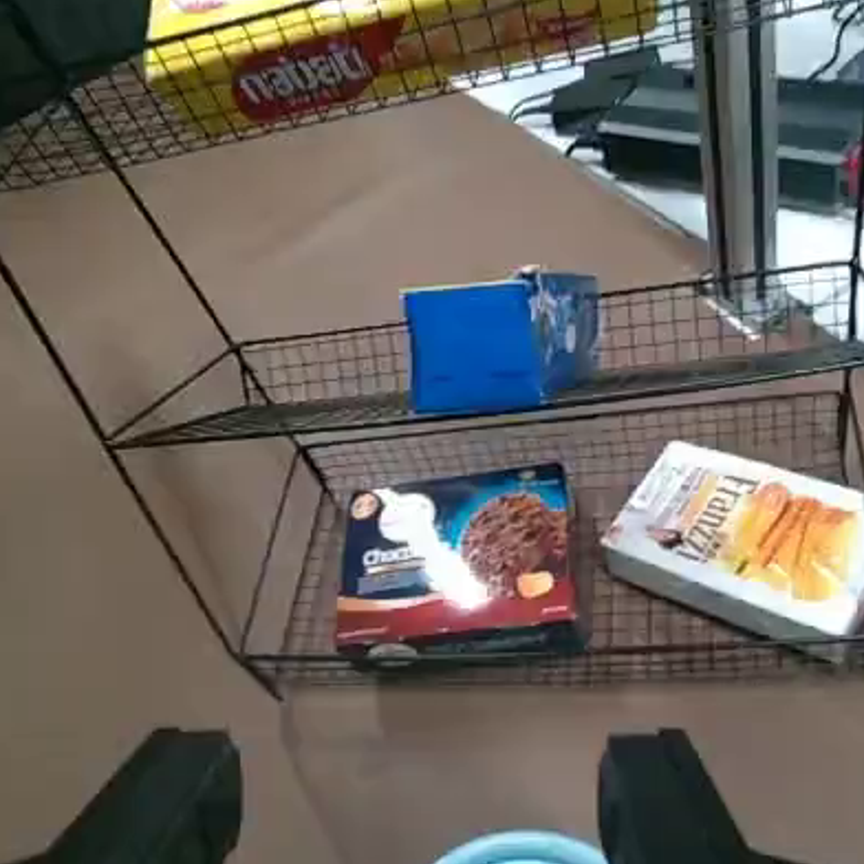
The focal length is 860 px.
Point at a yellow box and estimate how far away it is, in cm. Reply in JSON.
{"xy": [265, 34], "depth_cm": 31.3}
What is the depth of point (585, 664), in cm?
55.6
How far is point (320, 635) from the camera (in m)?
0.626
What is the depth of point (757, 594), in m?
0.499
